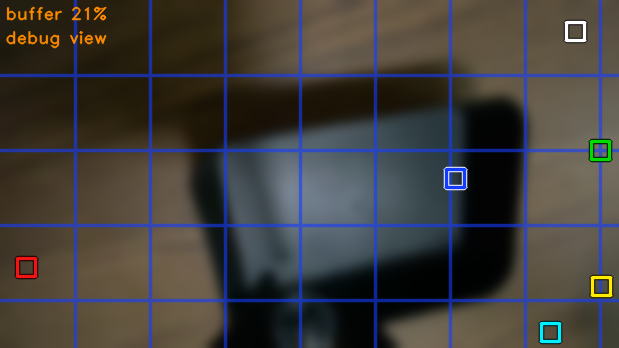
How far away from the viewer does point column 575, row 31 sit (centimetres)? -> ~21.0 cm
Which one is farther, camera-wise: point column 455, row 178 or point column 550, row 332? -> point column 550, row 332
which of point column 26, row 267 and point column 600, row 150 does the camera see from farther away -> point column 600, row 150
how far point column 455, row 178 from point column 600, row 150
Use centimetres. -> ~12.7 cm
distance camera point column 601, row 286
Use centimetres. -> ~28.6 cm
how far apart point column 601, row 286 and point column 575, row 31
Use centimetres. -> ~23.1 cm
